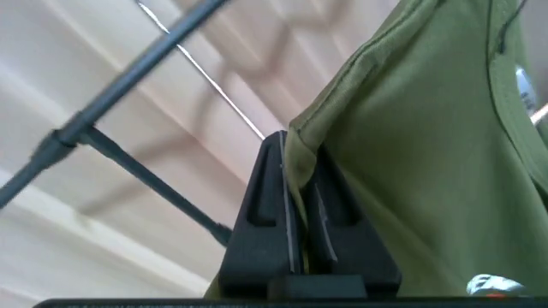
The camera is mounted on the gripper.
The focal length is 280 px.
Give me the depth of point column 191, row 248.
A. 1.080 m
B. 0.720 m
B.
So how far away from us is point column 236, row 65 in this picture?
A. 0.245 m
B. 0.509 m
B.
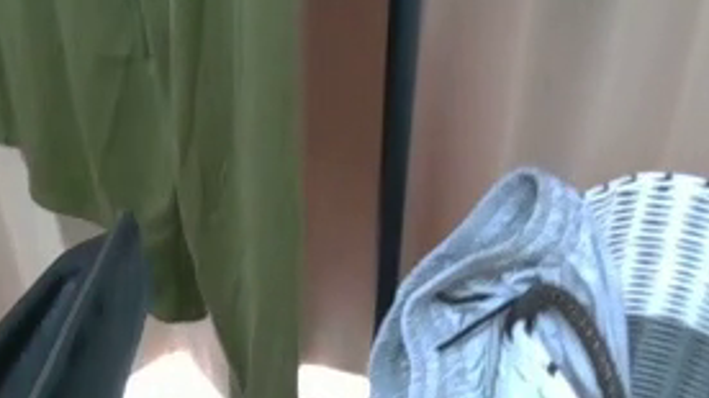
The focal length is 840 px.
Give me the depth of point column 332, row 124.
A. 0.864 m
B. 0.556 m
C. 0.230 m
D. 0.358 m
A.
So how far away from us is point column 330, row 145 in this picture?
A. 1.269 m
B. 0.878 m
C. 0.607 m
B.
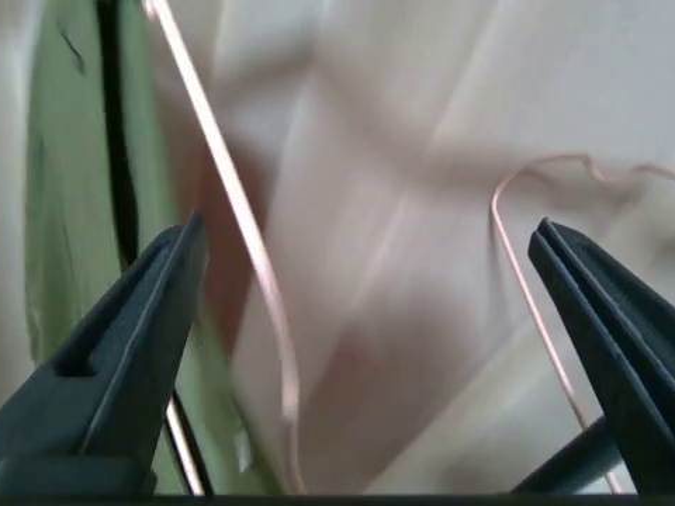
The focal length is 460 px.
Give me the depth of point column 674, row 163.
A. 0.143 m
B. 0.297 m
B.
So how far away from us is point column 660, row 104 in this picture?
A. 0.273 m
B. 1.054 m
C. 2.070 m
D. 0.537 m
A.
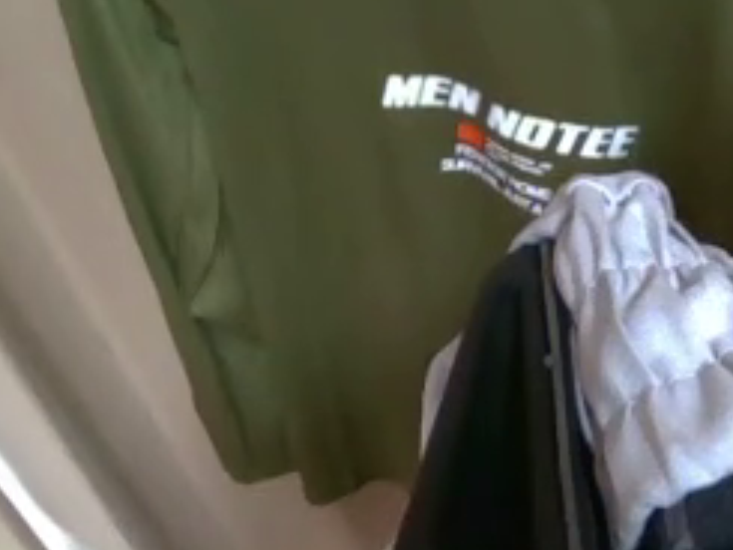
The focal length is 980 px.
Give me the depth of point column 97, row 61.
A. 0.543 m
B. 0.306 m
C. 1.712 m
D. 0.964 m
A.
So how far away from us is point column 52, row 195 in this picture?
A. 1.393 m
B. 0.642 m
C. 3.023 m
B.
